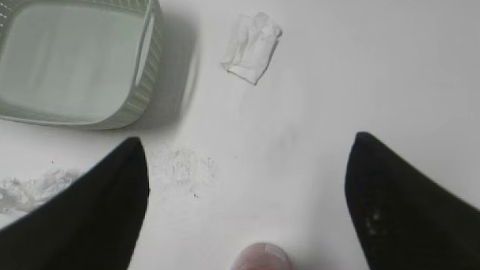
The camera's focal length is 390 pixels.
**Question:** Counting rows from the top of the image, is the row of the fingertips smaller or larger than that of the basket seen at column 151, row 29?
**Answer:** The row number is larger for the fingertips.

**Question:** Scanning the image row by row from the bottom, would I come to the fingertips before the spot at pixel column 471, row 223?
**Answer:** No.

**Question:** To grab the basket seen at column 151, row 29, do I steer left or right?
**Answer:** Pretty sure it's left.

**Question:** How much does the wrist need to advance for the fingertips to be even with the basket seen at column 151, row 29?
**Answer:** Around 8.7 in forward.

